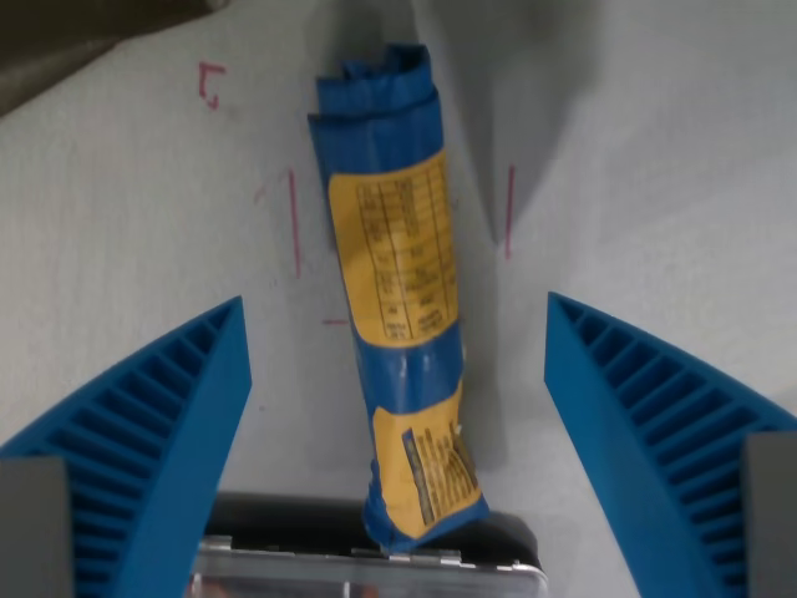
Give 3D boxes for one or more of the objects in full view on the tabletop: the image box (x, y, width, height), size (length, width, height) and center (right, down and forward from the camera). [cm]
- blue yellow snack wrapper: [309, 45, 179, 507]; [14.9, 3.7, 3.6]; [0.2, 0.6, 22.0] cm

